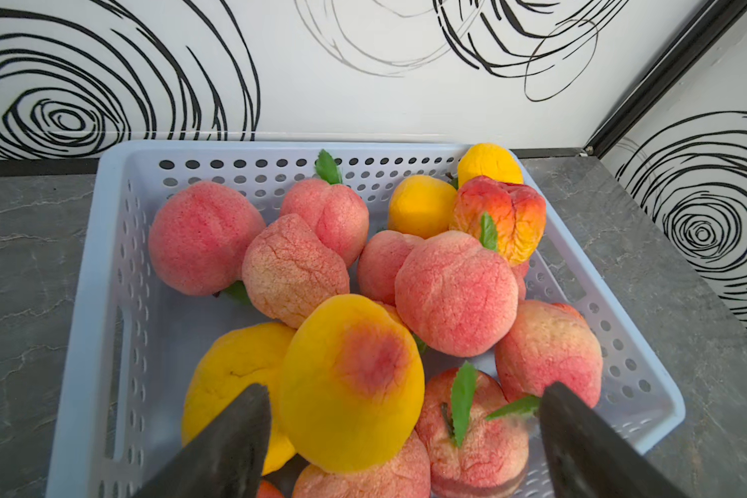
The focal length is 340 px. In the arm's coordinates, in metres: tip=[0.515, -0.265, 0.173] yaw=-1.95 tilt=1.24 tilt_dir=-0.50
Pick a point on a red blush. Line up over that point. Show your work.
Red blush: at (379, 359)
Spot straight below the gripper: (353, 440)
Gap right in the image ≈ 0.005 m
Gap up in the image ≈ 0.026 m
Image right, in the arm's axes = (cos(yaw), sin(yaw)) = (cos(-1.95), sin(-1.95)) = (-0.370, -0.929)
Image up, in the arm's axes = (-sin(yaw), cos(yaw)) = (0.929, -0.370)
Move = gap right * image right + gap up * image up = 0.005 * (-0.370, -0.929) + 0.026 * (0.929, -0.370) = (0.022, -0.014) m
Target = tip + move = (0.515, -0.265) + (0.022, -0.014) = (0.537, -0.279) m
Distance to move = sqrt(0.022^2 + (-0.014)^2) = 0.026 m
Lined up to begin with (within 0.02 m)? 0.026 >= 0.02, so no
